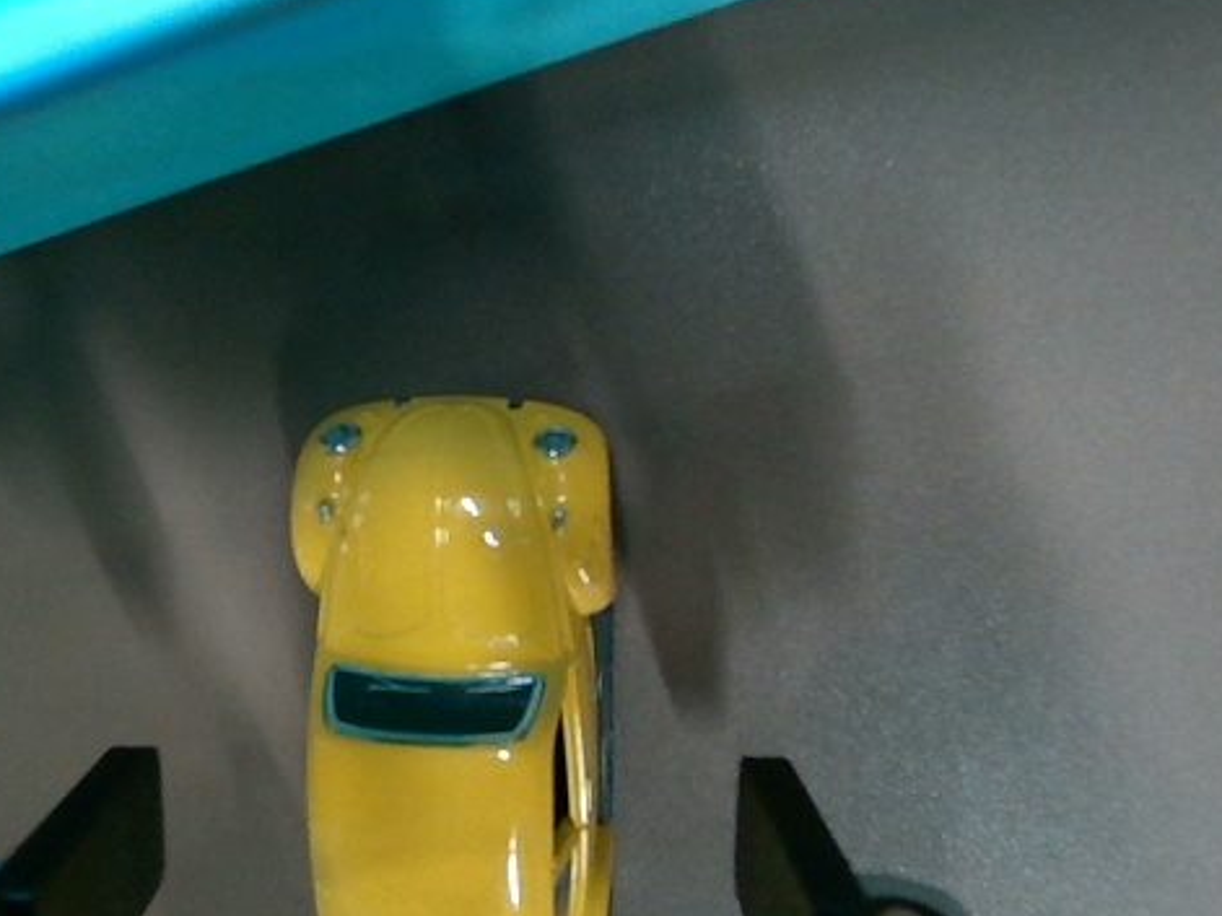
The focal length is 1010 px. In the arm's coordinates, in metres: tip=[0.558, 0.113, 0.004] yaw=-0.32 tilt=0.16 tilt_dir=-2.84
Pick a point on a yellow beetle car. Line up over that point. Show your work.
Yellow beetle car: pixel (447, 707)
Where the gripper would land: (450, 814)
Error right in the picture ~ 0.004 m
Error up in the picture ~ 0.029 m
Picture right, in the arm's axes = (cos(yaw), sin(yaw)) = (cos(-0.32), sin(-0.32)) = (0.949, -0.315)
Picture up, in the arm's axes = (-sin(yaw), cos(yaw)) = (0.315, 0.949)
Move = error right * picture right + error up * picture up = 0.004 * (0.949, -0.315) + 0.029 * (0.315, 0.949) = (0.013, 0.026) m
Target = tip + move = (0.558, 0.113) + (0.013, 0.026) = (0.571, 0.139) m
Length of the move = sqrt(0.013**2 + 0.026**2) = 0.029 m
Lined up to begin with (within 0.02 m)? 0.029 >= 0.02, so no
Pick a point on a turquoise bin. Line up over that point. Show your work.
Turquoise bin: pixel (66, 32)
Where the gripper would land: (450, 814)
Error right in the picture ~ -0.014 m
Error up in the picture ~ 0.109 m
Picture right, in the arm's axes = (cos(yaw), sin(yaw)) = (cos(-0.32), sin(-0.32)) = (0.949, -0.315)
Picture up, in the arm's axes = (-sin(yaw), cos(yaw)) = (0.315, 0.949)
Move = error right * picture right + error up * picture up = -0.014 * (0.949, -0.315) + 0.109 * (0.315, 0.949) = (0.021, 0.108) m
Target = tip + move = (0.558, 0.113) + (0.021, 0.108) = (0.579, 0.221) m
Length of the move = sqrt(0.021**2 + 0.108**2) = 0.110 m
Lined up to begin with (within 0.02 m)? 0.110 >= 0.02, so no
